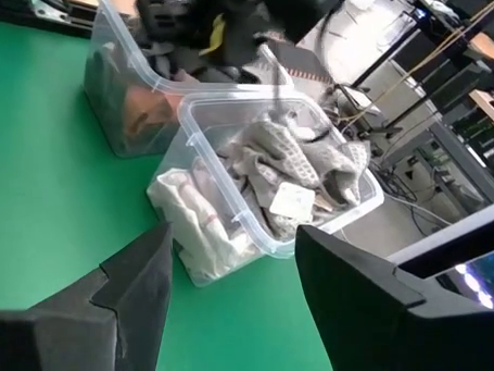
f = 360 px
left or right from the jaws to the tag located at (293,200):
Right.
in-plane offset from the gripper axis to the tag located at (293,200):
0.064m to the right and 0.064m down.
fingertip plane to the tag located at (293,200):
0.165m.
